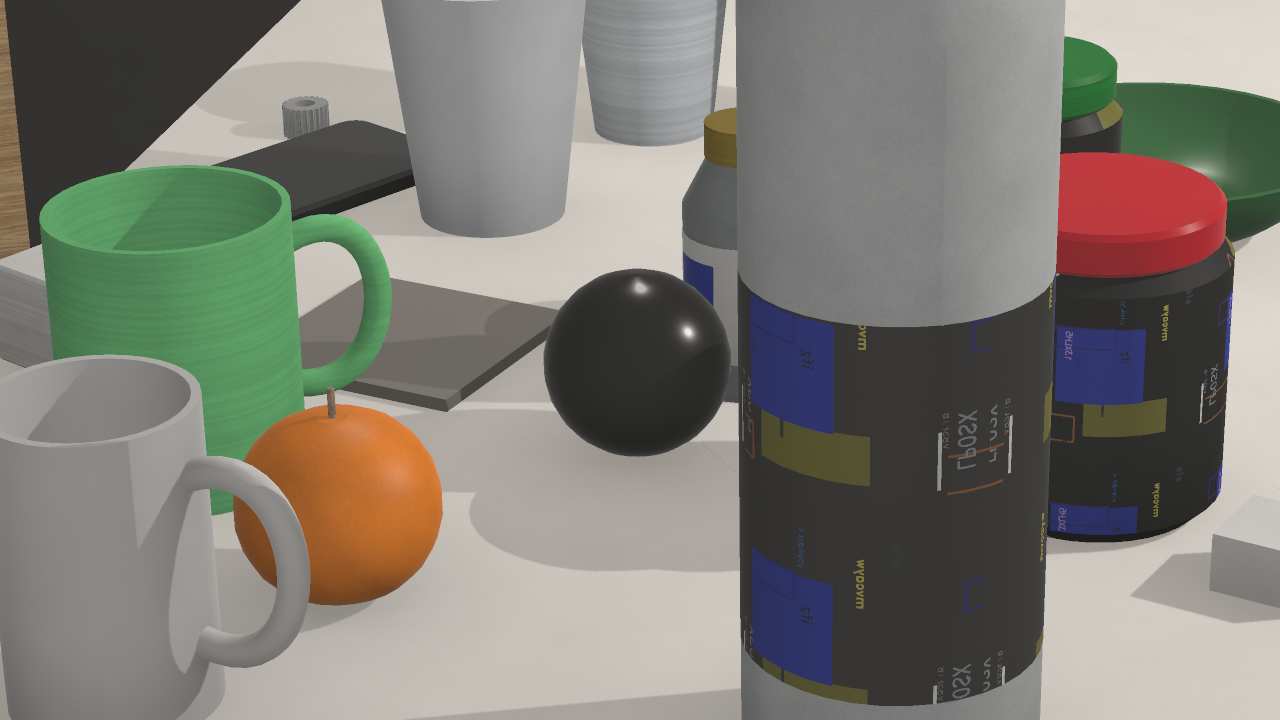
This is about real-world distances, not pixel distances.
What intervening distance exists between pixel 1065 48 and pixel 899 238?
36.6cm

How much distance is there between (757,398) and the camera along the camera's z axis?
871mm

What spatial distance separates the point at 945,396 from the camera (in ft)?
2.773

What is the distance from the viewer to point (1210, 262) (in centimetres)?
103.3

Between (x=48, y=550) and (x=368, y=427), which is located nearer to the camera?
(x=48, y=550)

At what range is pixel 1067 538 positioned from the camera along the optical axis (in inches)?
41.65

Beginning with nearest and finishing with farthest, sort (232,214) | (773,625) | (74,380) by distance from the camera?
(773,625) < (74,380) < (232,214)

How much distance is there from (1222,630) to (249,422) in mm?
336

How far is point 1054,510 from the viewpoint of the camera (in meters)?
1.051

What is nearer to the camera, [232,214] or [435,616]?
[435,616]

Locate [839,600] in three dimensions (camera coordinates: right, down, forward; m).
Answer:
(0.055, 0.066, 0.873)

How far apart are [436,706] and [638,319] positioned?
0.183 m

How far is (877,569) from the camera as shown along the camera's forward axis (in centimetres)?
86.5

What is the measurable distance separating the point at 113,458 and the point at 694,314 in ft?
0.849

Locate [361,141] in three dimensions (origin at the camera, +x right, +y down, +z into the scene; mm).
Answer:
(-125, -98, 1414)

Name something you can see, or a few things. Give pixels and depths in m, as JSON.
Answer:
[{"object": "tile", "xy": [427, 341], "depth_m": 1.213}, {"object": "jar", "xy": [1137, 347], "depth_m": 1.024}]

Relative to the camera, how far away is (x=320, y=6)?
1.630 metres

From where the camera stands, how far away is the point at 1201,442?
3.450ft
